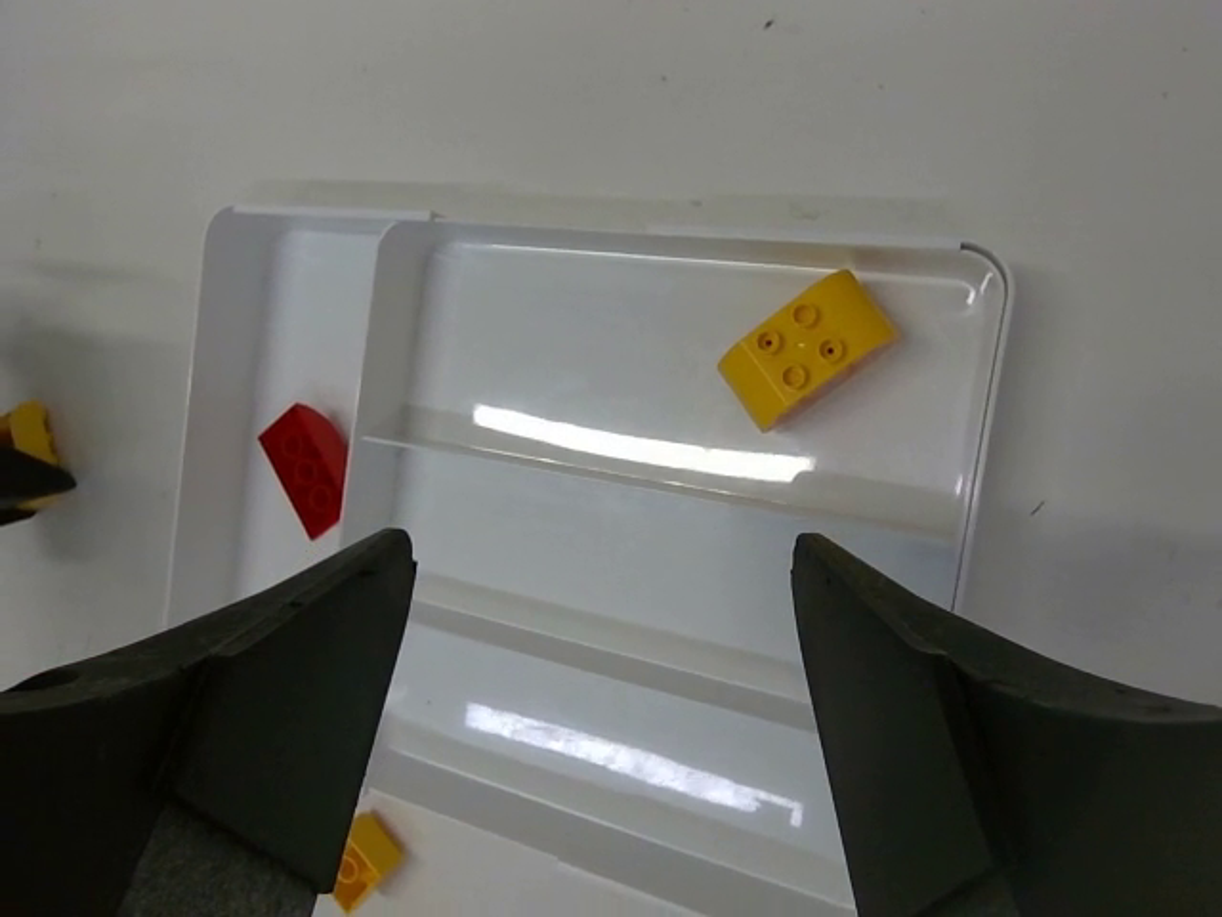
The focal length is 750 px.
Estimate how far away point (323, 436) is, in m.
0.379
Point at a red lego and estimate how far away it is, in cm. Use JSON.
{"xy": [302, 444], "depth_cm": 37.6}
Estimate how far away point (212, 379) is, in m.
0.390
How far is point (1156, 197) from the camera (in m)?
0.273
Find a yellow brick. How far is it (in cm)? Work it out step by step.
Position in the image: (812, 344)
Edges: (739, 397), (871, 300)
Size in pixels = sqrt((871 - 739)^2 + (397 - 300)^2) = 164 px
Actual size ≈ 5.9 cm
Depth = focal length * actual size / size in pixels = 750 * 5.9 / 164 = 27.0 cm
